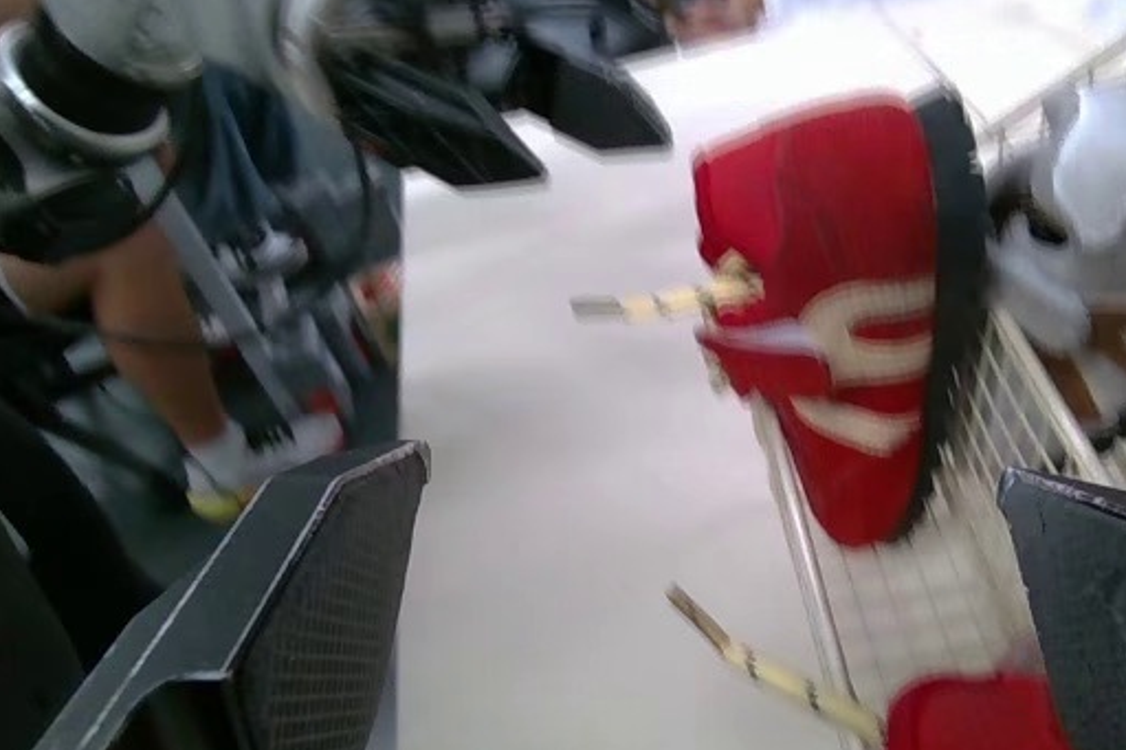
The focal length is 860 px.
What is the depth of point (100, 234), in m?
0.365
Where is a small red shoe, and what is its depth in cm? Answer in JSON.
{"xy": [852, 205], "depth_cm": 21.0}
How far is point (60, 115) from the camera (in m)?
0.329
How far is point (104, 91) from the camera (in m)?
0.329
